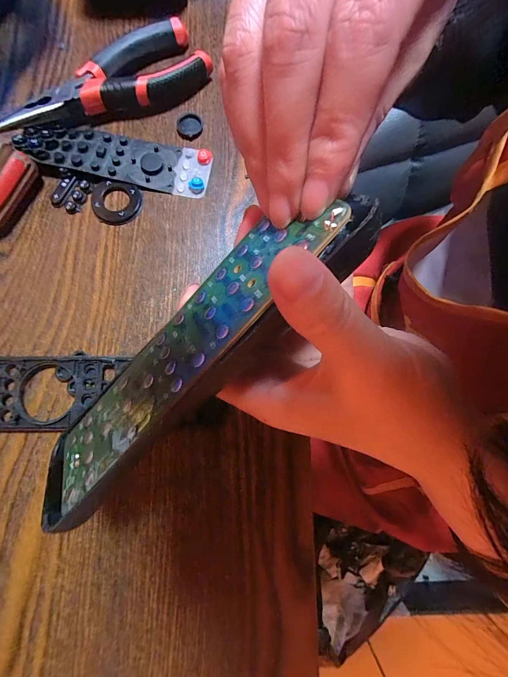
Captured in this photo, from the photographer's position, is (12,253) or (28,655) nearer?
(28,655)

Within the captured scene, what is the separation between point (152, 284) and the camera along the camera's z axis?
0.20m

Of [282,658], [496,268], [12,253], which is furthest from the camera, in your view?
[496,268]

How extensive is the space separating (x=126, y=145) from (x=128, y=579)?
0.915 ft

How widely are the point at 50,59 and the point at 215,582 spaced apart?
0.38 m

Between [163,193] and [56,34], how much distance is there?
0.16 metres

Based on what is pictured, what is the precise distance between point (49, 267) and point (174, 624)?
227mm

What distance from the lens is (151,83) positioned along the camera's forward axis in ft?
0.68

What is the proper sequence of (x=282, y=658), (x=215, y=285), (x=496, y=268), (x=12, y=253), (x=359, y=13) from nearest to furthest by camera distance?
1. (x=359, y=13)
2. (x=215, y=285)
3. (x=282, y=658)
4. (x=12, y=253)
5. (x=496, y=268)

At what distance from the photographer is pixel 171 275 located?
0.663 ft

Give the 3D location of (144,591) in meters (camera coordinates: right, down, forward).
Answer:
(-0.061, 0.141, 0.167)

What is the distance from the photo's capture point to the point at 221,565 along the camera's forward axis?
17.0cm

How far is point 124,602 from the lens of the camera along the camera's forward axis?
16.6cm

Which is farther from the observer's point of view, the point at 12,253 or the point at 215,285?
the point at 12,253

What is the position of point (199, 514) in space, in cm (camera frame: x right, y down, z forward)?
(-3.2, 10.4, 17.7)

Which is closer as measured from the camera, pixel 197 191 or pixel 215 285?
pixel 215 285

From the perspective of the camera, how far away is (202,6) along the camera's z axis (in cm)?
23.5

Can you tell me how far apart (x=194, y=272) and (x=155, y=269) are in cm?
2.7

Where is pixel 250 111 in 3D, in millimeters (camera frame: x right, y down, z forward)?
(-1, -66, 87)

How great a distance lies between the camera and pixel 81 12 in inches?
9.28

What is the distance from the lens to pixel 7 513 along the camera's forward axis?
17.2 centimetres

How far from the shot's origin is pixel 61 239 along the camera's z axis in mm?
204

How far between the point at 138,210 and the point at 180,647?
0.26 m
